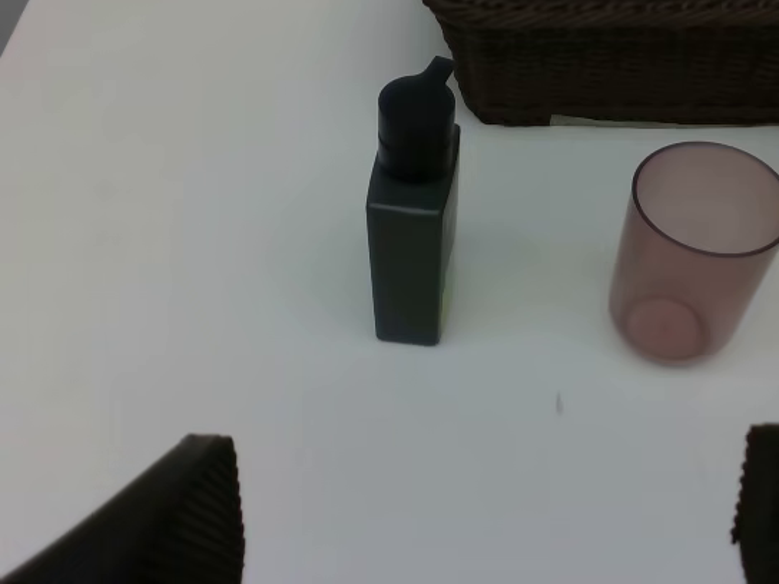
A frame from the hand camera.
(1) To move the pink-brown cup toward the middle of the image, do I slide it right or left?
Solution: left
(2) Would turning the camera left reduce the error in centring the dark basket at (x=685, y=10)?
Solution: no
